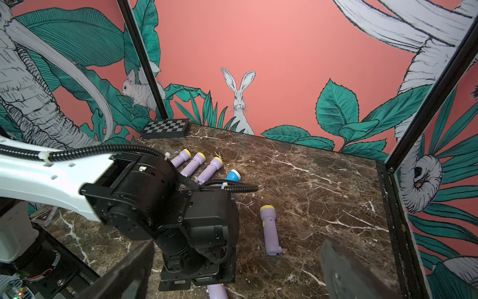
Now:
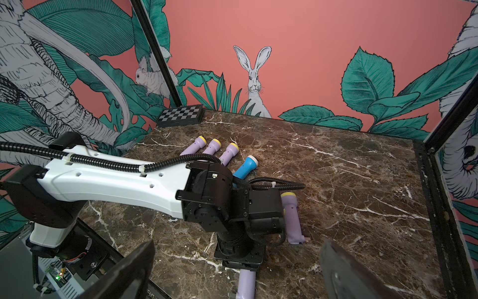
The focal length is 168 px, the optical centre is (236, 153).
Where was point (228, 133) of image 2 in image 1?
[212, 148]
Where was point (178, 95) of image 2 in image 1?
[165, 108]
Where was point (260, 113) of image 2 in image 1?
[244, 130]
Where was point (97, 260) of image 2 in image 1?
[65, 277]
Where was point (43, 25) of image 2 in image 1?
[30, 32]
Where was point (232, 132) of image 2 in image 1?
[217, 147]
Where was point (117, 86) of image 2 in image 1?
[103, 96]
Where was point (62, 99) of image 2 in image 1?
[42, 105]
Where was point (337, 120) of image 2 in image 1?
[312, 140]
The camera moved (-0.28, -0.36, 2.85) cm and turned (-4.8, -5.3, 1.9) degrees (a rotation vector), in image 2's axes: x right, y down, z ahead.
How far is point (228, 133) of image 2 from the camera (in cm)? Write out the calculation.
In image 1: (212, 148)
Lens distortion: small
Corrected for the turn = (212, 148) rotated by (4.8, 5.3, -1.9) degrees = (227, 134)
Shift in x = 227 - 228 = -1 px, too small to triangulate
Estimated depth ≈ 78.1 cm
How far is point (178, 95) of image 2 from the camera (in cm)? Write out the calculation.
In image 1: (165, 108)
Lens distortion: small
Corrected for the turn = (165, 108) rotated by (4.8, 5.3, -1.9) degrees = (179, 97)
Shift in y = 97 - 95 = 2 px, too small to triangulate
Estimated depth ≈ 104.6 cm
